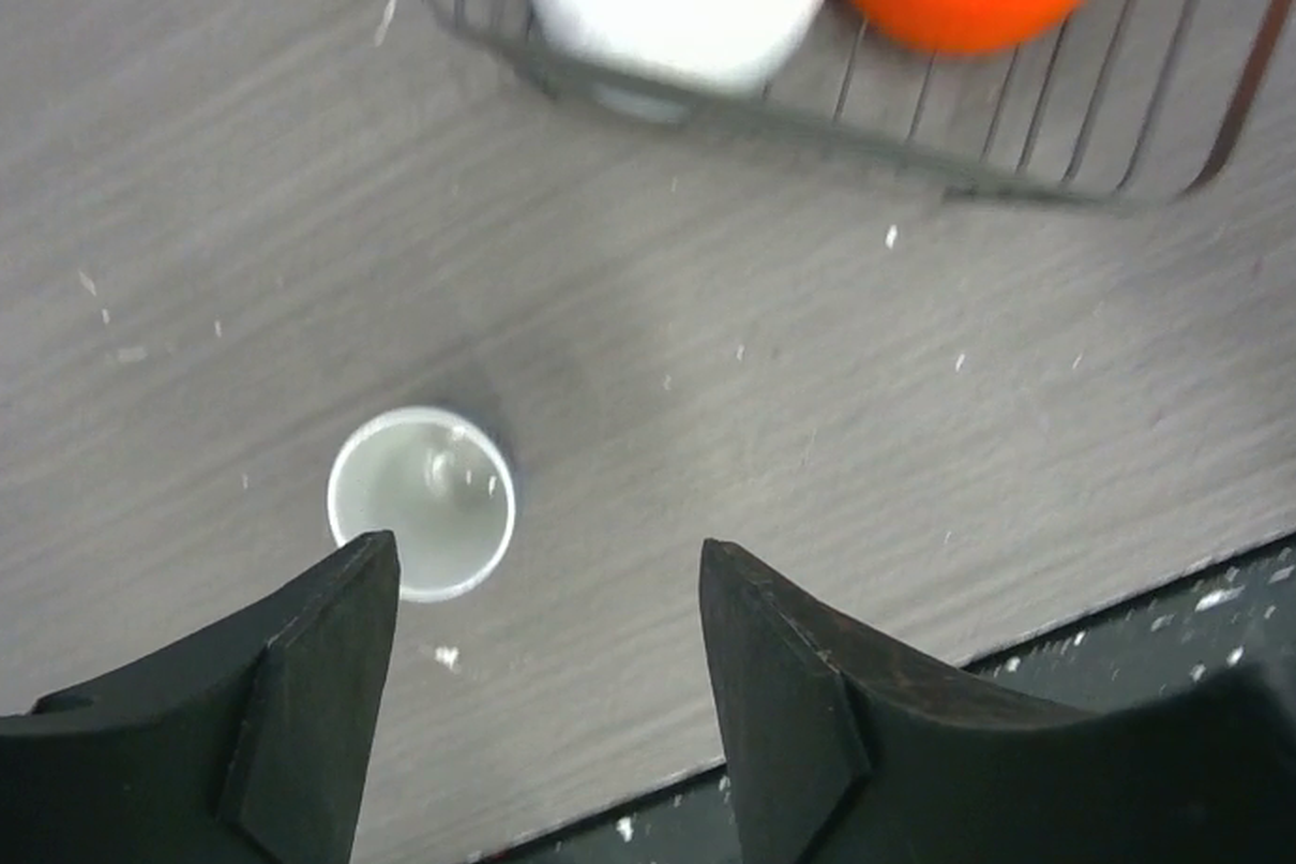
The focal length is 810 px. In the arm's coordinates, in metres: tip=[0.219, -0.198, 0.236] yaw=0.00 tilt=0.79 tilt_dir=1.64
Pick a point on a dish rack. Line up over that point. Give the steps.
Dish rack: pixel (1086, 120)
Where the gripper would land: (584, 451)
Offset right in the picture ≈ 0.212 m
Offset up in the picture ≈ 0.141 m
Picture right, in the arm's axes = (cos(yaw), sin(yaw)) = (cos(0.00), sin(0.00)) = (1.000, 0.000)
Picture up, in the arm's axes = (-sin(yaw), cos(yaw)) = (0.000, 1.000)
Move = offset right * picture right + offset up * picture up = 0.212 * (1.000, 0.000) + 0.141 * (0.000, 1.000) = (0.212, 0.141) m
New position = tip + move = (0.219, -0.198) + (0.212, 0.141) = (0.431, -0.057) m
Distance to move = sqrt(0.212^2 + 0.141^2) = 0.255 m
Already lined up (within 0.02 m)? 0.255 >= 0.02, so no
